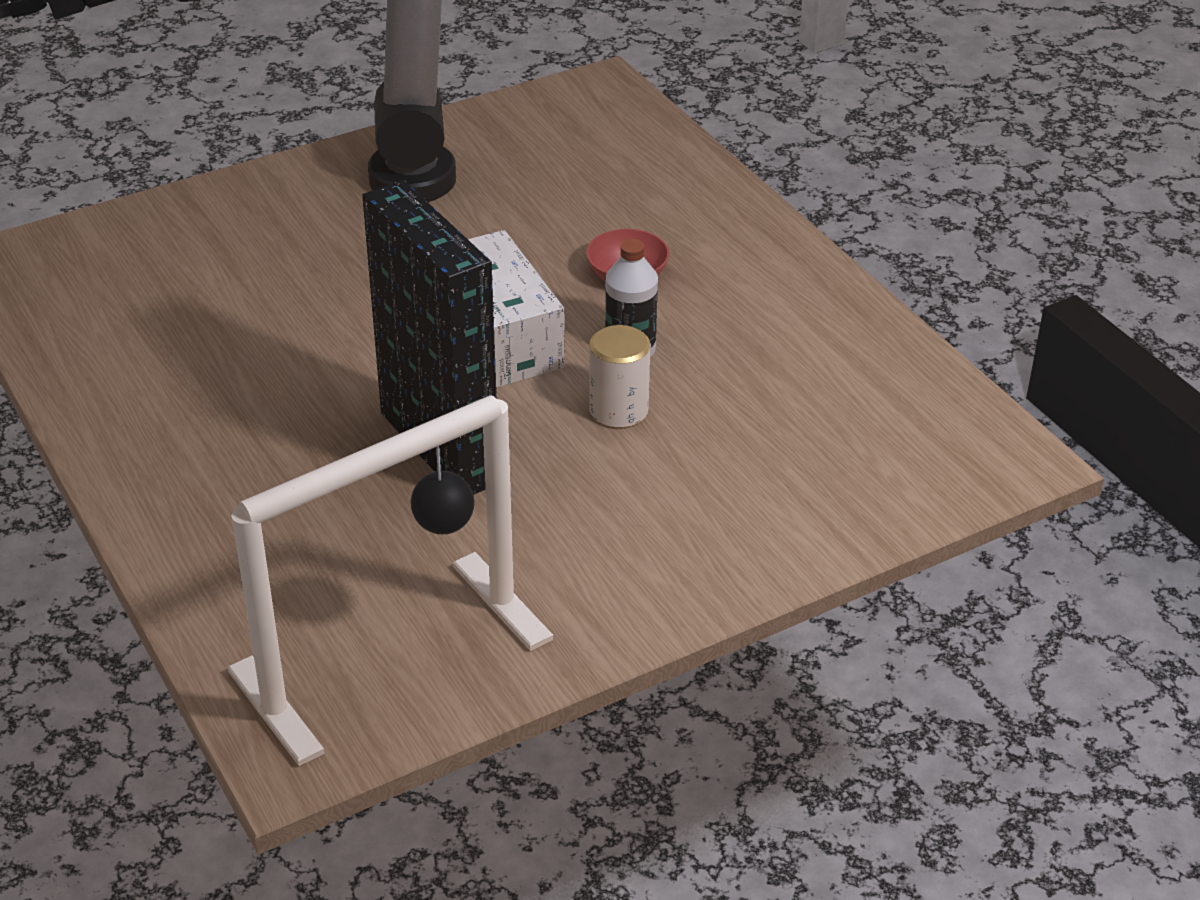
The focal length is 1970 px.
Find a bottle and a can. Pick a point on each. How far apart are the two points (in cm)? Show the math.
Bottle: at (632, 292), depth ≈ 247.6 cm
Can: at (619, 376), depth ≈ 239.2 cm
Gap across the image ≈ 11.0 cm
Depth gap = 247.6 - 239.2 = 8.4 cm
Total distance = sqrt(gap across the image^2 + depth gap^2) = sqrt(11.0^2 + 8.4^2) = 13.8 cm
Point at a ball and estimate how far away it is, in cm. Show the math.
Location: (442, 503)
Edge pixels: (414, 488), (470, 516)
Apparent span = sqrt((470 - 414)^2 + (516 - 488)^2) = 63 px
Physical span ≈ 6.5 cm
Depth = focal length * physical span / apparent span = 1970 * 6.5 / 63 = 203.3 cm
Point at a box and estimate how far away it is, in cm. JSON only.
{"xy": [429, 321], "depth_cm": 222.5}
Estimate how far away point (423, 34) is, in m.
2.675
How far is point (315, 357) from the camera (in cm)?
255.4
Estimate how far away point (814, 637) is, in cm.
346.7
